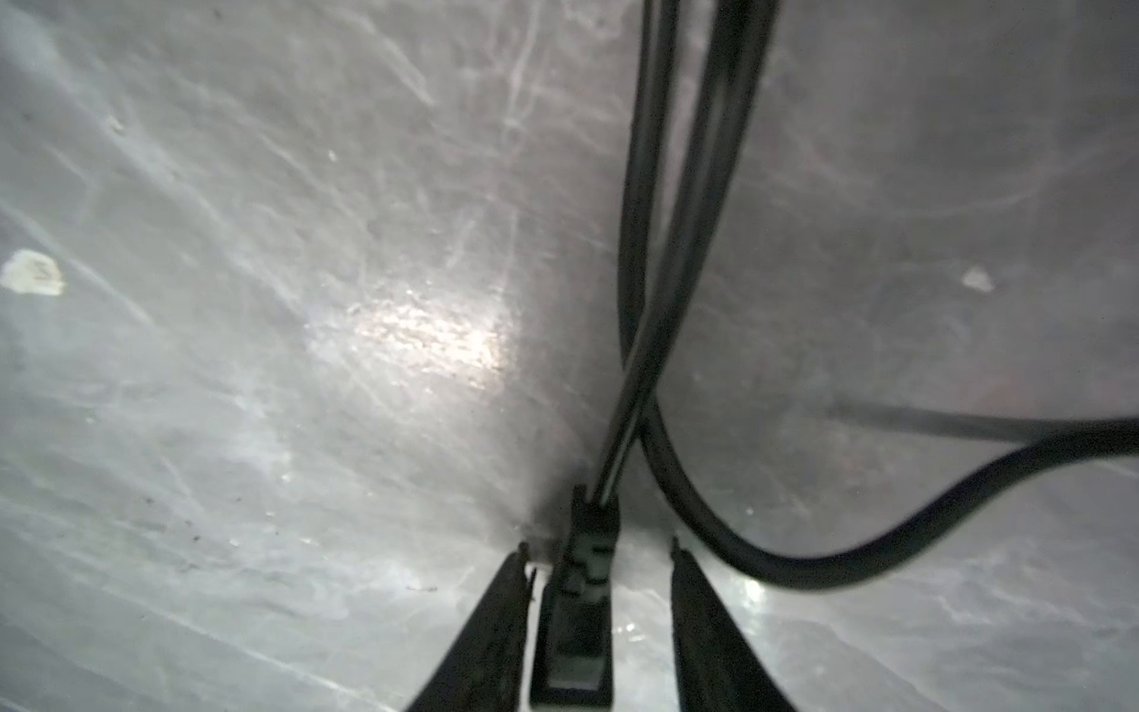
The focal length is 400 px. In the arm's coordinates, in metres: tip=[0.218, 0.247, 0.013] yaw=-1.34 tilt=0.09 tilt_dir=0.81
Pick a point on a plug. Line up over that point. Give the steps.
Plug: at (573, 615)
Where the gripper would land: (590, 554)
Offset right in the picture ~ -0.003 m
Offset up in the picture ~ 0.011 m (as if seen from straight overhead; perspective puts the point's pixel below the landing spot)
Picture right, in the arm's axes = (cos(yaw), sin(yaw)) = (cos(-1.34), sin(-1.34)) = (0.229, -0.973)
Picture up, in the arm's axes = (-sin(yaw), cos(yaw)) = (0.973, 0.229)
Move = offset right * picture right + offset up * picture up = -0.003 * (0.229, -0.973) + 0.011 * (0.973, 0.229) = (0.010, 0.005) m
Goal = tip + move = (0.218, 0.247) + (0.010, 0.005) = (0.228, 0.252) m
Distance to move = sqrt(0.010**2 + 0.005**2) = 0.011 m
Lined up before moving (within 0.02 m)? 0.011 < 0.02, so yes
